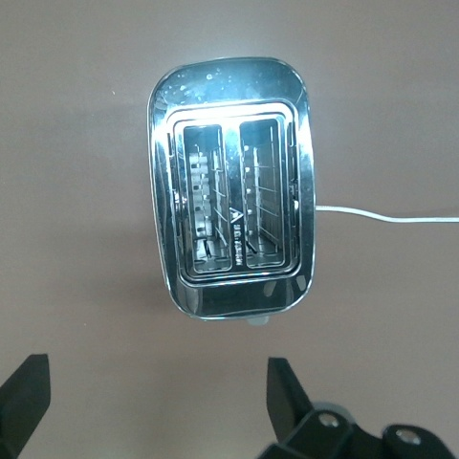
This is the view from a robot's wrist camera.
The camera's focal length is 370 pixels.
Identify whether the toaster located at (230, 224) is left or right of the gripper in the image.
It's right for the toaster located at (230, 224).
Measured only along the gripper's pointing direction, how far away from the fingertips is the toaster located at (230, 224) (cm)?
19.7cm in the pointing direction.
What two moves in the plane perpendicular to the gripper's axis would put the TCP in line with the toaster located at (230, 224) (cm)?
Move 5.6cm to the right and 4.4cm up.
